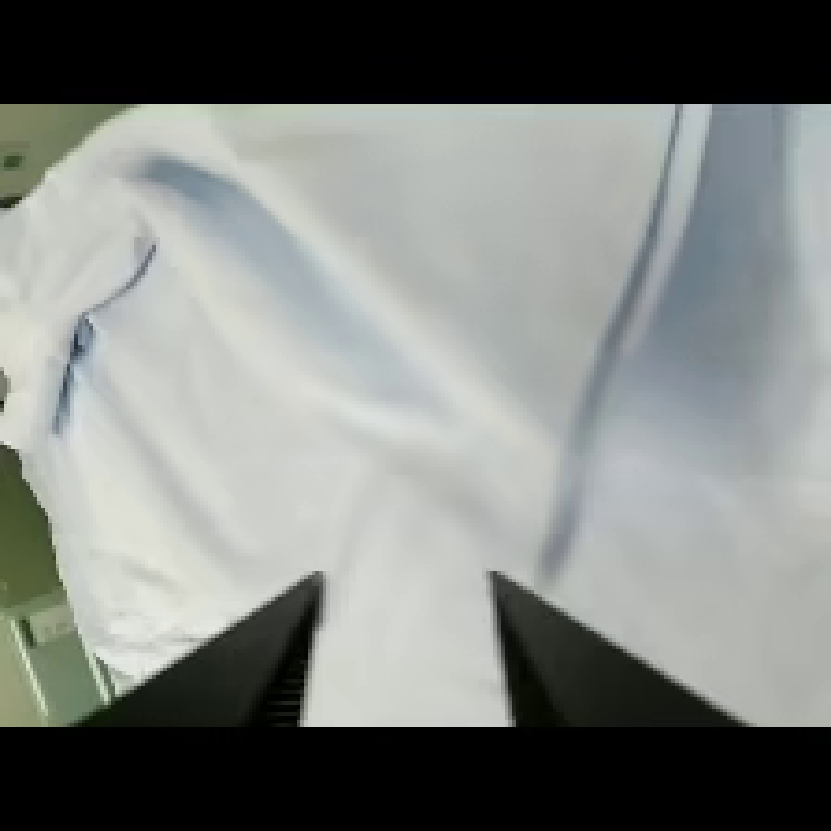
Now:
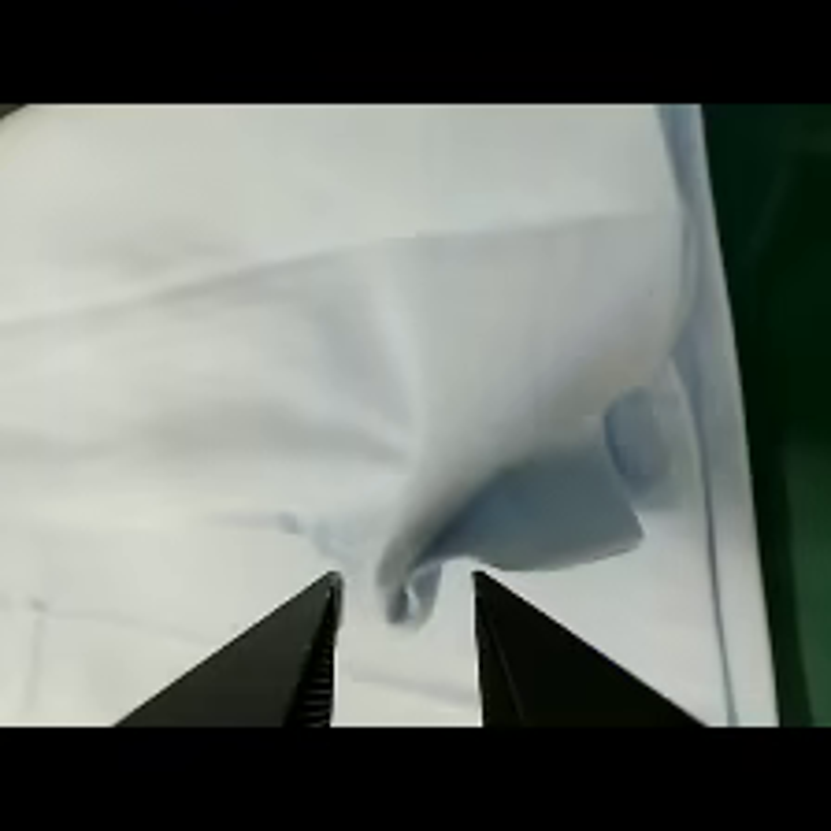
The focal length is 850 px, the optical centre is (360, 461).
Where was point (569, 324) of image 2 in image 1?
out of view
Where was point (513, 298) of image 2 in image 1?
out of view
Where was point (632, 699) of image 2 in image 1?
on the gripper
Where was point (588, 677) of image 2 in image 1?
on the gripper
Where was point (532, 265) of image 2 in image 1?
out of view
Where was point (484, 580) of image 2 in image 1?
on the gripper
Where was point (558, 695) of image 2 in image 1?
on the gripper
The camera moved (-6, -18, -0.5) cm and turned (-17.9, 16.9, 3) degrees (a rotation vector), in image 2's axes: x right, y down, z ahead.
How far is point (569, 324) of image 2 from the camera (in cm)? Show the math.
In image 1: out of view, so can't triangulate
Depth by eye: about 18.7 cm
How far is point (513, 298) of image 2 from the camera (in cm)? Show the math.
In image 1: out of view, so can't triangulate
Depth by eye: about 19.2 cm
